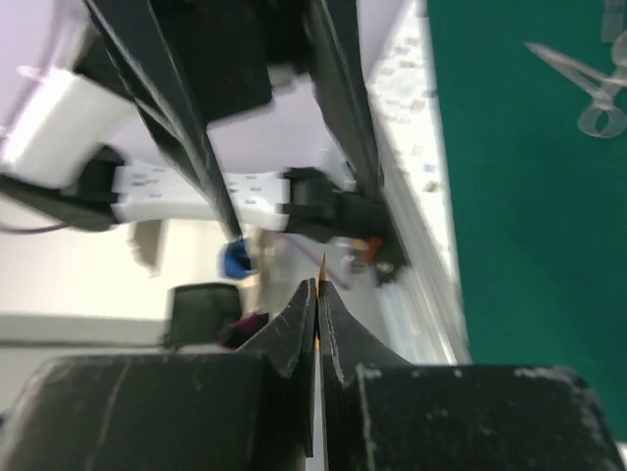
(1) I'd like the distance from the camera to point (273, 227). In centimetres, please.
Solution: 48.5
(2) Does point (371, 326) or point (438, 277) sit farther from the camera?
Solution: point (371, 326)
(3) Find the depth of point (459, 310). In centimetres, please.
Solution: 38.8
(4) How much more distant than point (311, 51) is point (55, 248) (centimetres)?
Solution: 227.3
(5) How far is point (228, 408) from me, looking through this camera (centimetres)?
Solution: 3.1
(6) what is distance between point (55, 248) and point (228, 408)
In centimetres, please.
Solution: 293.2
